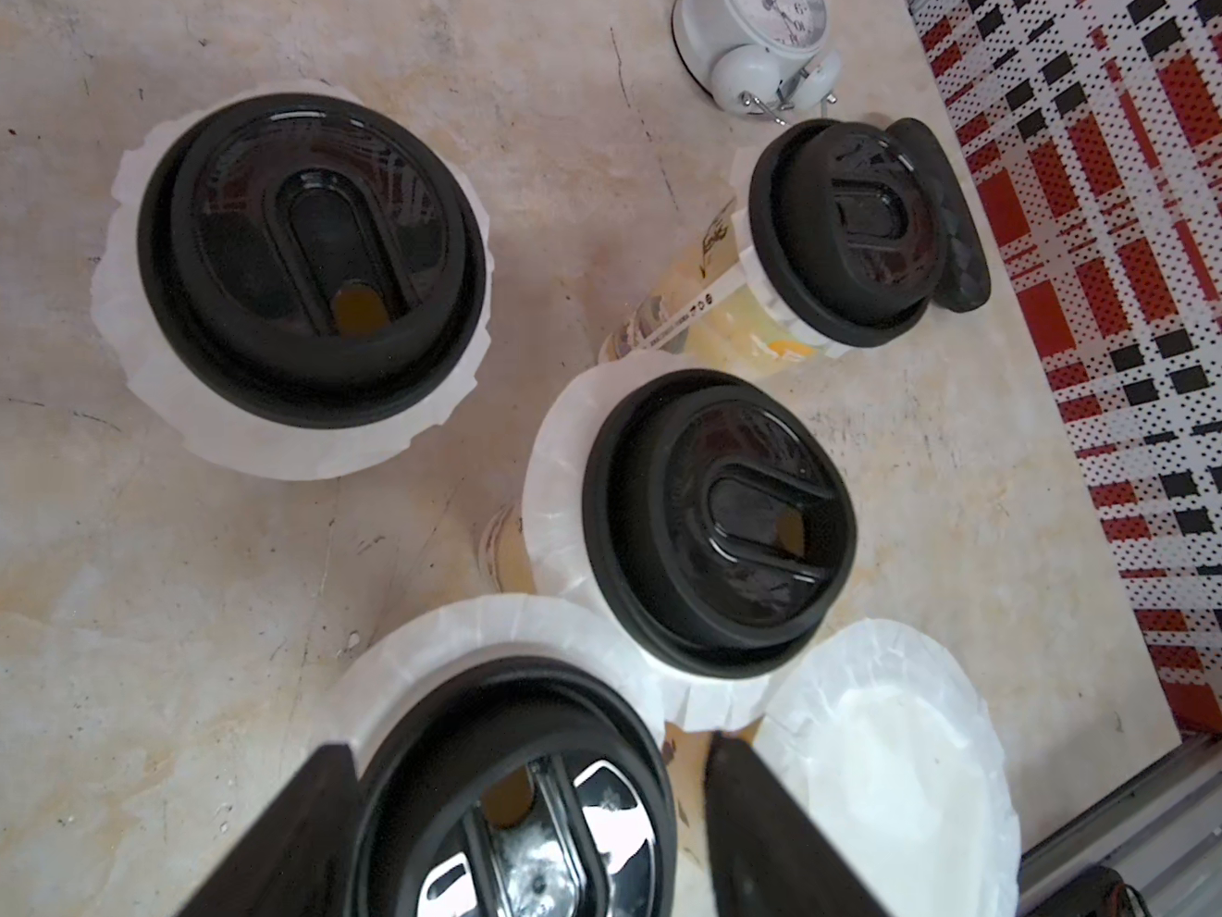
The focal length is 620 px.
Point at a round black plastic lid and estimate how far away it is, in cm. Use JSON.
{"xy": [843, 220], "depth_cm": 23.5}
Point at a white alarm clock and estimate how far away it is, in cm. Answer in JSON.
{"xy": [750, 12], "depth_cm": 46.5}
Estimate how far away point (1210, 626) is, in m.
0.539
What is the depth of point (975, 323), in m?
0.540
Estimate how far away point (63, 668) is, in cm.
26.9
